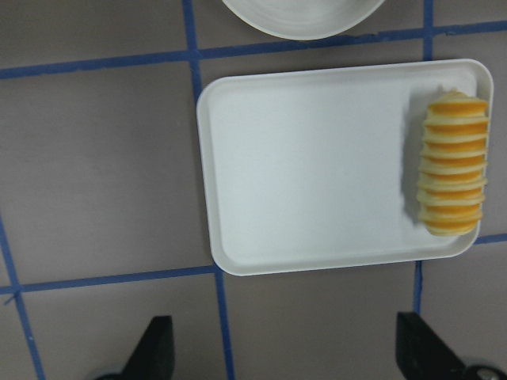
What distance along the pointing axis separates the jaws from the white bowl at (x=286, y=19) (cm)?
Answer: 23cm
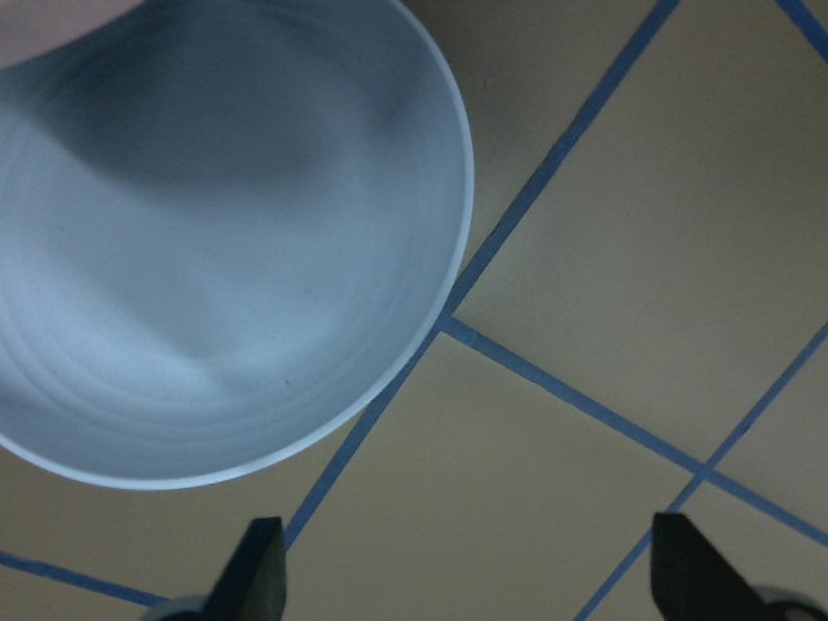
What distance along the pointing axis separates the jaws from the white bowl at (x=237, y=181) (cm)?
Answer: 10cm
